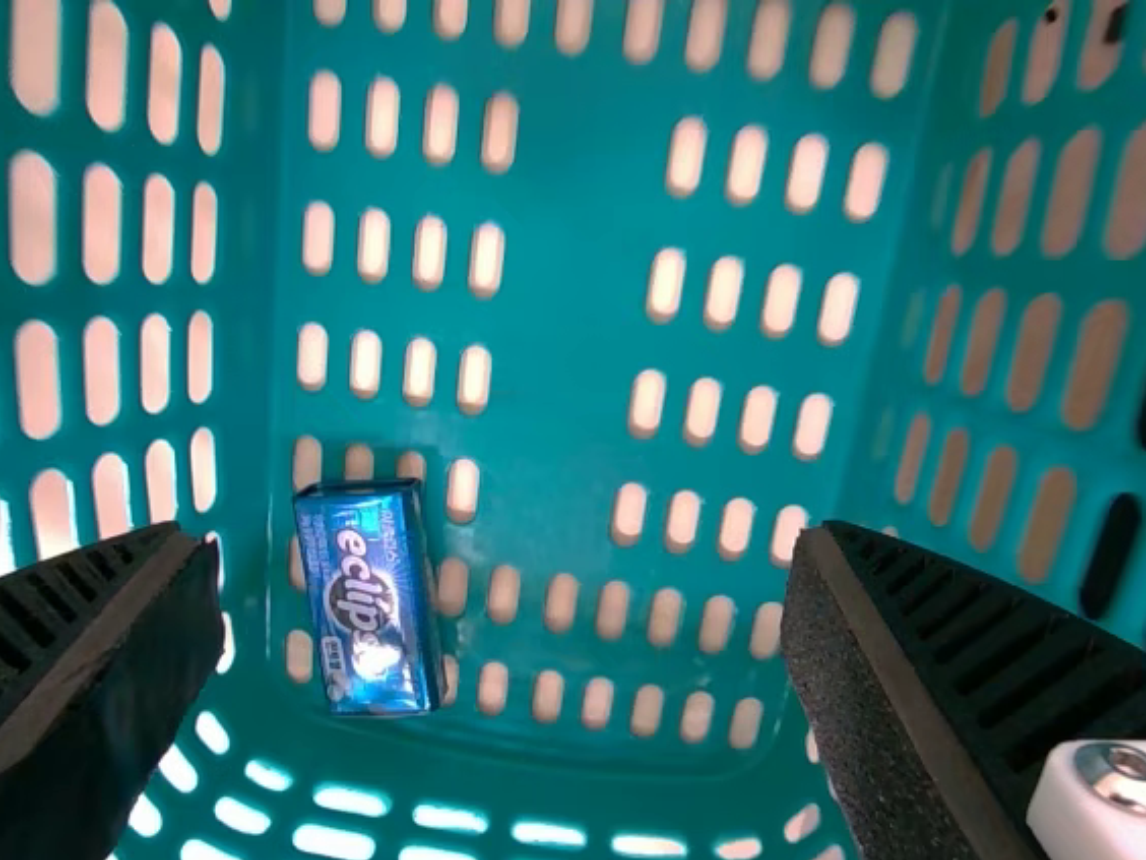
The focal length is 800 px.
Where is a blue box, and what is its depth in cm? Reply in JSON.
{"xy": [364, 558], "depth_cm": 25.3}
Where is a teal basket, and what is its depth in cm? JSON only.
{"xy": [675, 279], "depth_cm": 24.5}
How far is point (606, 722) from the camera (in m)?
0.287
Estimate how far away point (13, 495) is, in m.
0.172
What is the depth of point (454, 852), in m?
0.257
